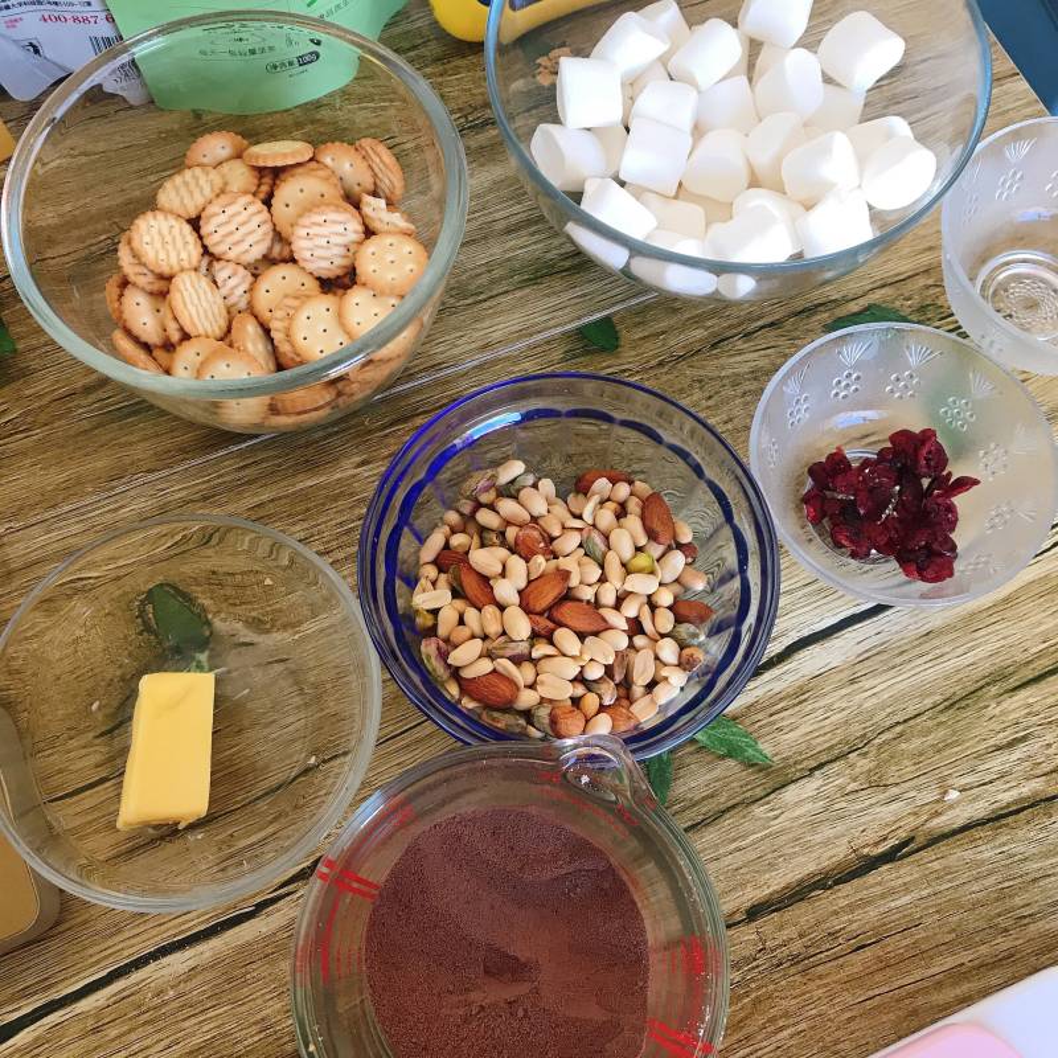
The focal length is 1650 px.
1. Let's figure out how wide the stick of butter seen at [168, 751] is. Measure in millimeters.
That'd be about 30 mm.
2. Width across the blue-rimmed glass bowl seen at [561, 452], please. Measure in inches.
Just about 6.7 in.
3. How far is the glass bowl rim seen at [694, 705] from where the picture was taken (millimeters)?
Looks like 673 mm.
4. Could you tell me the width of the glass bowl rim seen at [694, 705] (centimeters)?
Around 17.0 cm, I'd say.
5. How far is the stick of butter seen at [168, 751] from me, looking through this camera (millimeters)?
I'd estimate 641 mm.
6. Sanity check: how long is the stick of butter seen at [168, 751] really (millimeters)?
Roughly 60 mm.
